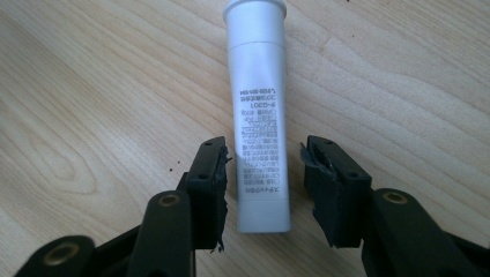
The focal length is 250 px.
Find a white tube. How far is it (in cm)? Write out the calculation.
Pixel: (258, 115)
Endpoints: (233, 117), (284, 115)
Apparent size = sqrt((284 - 233)^2 + (117 - 115)^2) = 51 px
Physical size ≈ 1.9 cm
Distance = focal length * physical size / apparent size = 250 * 1.9 / 51 = 9.3 cm
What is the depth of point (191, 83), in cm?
11.9
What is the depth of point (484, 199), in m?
0.102
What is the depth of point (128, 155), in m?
0.119
